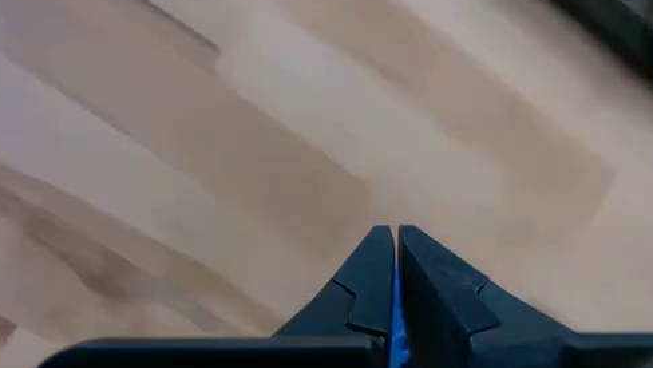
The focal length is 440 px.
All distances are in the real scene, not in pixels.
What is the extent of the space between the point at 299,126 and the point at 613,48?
0.594 feet

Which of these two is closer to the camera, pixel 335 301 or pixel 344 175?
pixel 335 301

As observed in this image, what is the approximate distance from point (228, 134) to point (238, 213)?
3.7 centimetres

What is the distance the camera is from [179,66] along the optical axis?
0.672 ft

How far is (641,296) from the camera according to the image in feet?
0.75

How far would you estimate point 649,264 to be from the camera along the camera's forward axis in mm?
231

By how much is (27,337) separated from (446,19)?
0.24 metres

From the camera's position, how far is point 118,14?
202mm

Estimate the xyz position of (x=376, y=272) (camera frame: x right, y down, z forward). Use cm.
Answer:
(0.9, 1.6, 7.9)

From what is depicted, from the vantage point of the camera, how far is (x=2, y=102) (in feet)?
0.64

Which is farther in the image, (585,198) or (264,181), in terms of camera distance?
(585,198)

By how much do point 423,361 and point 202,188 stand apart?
0.470ft

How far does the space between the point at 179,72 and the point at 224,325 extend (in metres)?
0.12

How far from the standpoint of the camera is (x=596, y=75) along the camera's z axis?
23.2 cm

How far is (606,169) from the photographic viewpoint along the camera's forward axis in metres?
0.23

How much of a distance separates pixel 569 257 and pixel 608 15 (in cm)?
13.2

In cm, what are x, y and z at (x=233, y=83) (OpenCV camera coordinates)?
(-4.3, -4.7, 20.8)

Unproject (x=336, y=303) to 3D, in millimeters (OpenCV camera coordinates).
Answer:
(2, 18, 69)

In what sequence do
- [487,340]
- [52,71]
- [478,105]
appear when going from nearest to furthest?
[487,340]
[52,71]
[478,105]

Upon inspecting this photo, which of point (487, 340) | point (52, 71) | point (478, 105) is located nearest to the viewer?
point (487, 340)

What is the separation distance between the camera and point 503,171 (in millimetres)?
223

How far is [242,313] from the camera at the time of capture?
0.667ft

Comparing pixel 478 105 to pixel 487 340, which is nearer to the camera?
pixel 487 340
